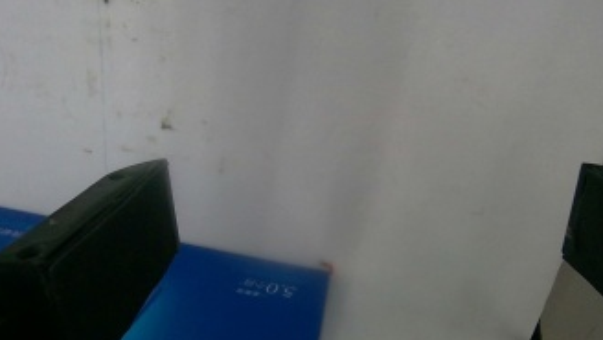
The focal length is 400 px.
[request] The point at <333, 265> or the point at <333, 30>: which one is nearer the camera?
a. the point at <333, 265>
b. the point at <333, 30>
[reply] b
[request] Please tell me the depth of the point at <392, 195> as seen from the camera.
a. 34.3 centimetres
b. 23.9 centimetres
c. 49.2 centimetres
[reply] b
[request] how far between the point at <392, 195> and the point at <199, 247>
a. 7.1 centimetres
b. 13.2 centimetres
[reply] b
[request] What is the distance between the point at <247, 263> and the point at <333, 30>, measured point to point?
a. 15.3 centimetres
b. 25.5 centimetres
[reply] a
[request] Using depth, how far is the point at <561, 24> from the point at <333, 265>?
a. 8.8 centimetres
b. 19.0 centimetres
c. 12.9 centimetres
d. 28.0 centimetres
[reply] b
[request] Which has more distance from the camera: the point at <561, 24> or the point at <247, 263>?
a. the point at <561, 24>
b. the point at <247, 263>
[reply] b
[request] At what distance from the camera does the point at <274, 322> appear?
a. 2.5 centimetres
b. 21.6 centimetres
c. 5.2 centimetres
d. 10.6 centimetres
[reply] b
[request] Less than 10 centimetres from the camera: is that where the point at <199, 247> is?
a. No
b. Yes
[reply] a
